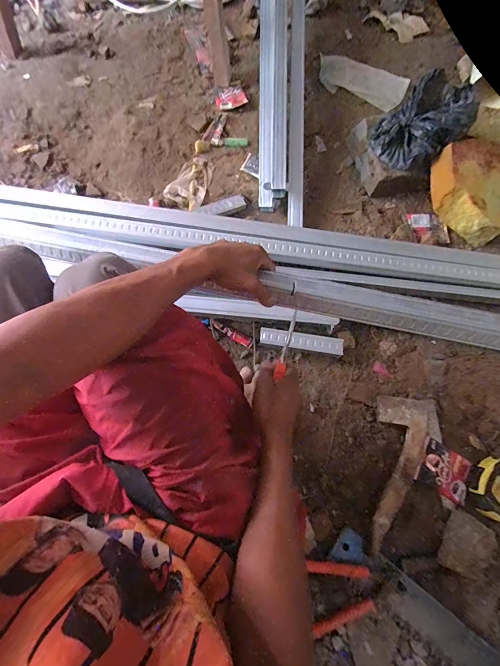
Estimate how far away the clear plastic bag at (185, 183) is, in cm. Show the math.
Edges: (204, 156), (168, 201)
Actual size ≈ 15.4 cm
Size in the image = √((204 - 168)² + (201 - 156)²) = 58 px
Focal length ≈ 330 px
Depth = focal length · actual size / size in the image = 330 · 15.4 / 58 = 87.6 cm
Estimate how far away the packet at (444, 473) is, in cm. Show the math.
Edges: (427, 438), (463, 505)
Actual size ≈ 15.0 cm
Size in the image = √((463 - 427)² + (505 - 438)²) = 76 px
Depth = focal length · actual size / size in the image = 330 · 15.0 / 76 = 65.1 cm
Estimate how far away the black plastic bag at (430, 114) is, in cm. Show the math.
Edges: (469, 83), (386, 166)
Actual size ≈ 28.2 cm
Size in the image = √((469 - 386)² + (166 - 83)²) = 117 px
Depth = focal length · actual size / size in the image = 330 · 28.2 / 117 = 79.5 cm
